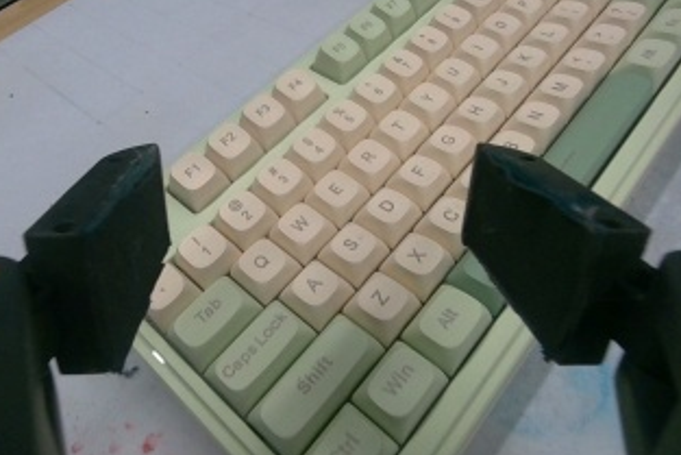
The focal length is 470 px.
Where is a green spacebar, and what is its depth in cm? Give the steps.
Location: (601, 125)
Edge pixels: (583, 107), (623, 137)
Size in the image = √((623 − 583)² + (137 − 107)²) = 50 px
True size ≈ 1.7 cm
Distance from the camera = focal length × true size / size in the image = 470 × 1.7 / 50 = 16.0 cm
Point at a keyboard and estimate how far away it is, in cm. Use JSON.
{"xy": [333, 340], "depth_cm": 13.7}
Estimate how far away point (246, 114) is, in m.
0.188
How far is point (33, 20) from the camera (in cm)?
38.7
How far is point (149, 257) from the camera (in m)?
0.096
